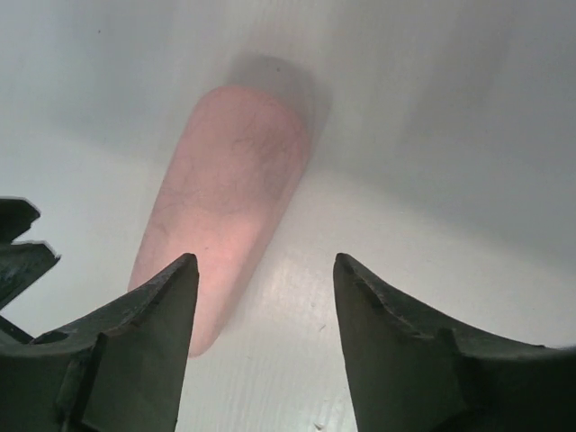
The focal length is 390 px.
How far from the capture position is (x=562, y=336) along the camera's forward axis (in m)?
0.167

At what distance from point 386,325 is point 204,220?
0.126 m

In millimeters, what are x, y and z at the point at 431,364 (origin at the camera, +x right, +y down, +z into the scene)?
(23, 24, 62)

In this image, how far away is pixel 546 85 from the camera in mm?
156

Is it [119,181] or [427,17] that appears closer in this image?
[427,17]

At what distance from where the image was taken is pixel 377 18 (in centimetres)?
17.6

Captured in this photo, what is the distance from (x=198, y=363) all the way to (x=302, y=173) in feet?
0.486

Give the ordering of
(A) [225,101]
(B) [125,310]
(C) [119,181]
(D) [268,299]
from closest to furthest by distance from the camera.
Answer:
(B) [125,310] < (A) [225,101] < (D) [268,299] < (C) [119,181]

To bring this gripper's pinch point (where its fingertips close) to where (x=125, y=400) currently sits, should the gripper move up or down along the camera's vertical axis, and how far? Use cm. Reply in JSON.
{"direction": "down", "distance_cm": 1.8}

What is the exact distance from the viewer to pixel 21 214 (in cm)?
17.0

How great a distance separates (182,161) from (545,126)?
0.534 ft

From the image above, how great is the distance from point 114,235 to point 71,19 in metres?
0.148

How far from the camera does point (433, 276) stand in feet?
0.606

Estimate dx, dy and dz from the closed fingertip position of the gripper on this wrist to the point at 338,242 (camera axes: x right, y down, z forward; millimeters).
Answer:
(35, -4, 52)

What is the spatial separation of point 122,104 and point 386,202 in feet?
0.580

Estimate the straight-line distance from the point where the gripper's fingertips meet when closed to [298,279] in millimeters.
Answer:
69

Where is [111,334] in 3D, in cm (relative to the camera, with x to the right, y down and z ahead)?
(-3.4, 2.3, 7.2)

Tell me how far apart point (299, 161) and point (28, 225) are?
133 millimetres

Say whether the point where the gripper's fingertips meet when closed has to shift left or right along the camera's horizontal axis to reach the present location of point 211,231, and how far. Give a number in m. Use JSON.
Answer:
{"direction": "left", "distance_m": 0.029}

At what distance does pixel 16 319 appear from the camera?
1.106 feet

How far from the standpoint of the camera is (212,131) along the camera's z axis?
0.190m

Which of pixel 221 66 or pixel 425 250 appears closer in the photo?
pixel 425 250

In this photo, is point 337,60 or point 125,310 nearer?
point 125,310

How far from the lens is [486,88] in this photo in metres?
0.164

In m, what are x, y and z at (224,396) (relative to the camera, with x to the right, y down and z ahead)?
(-0.042, 0.118, 0.251)

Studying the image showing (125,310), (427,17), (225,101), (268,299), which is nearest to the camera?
(125,310)

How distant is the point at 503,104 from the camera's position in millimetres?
162
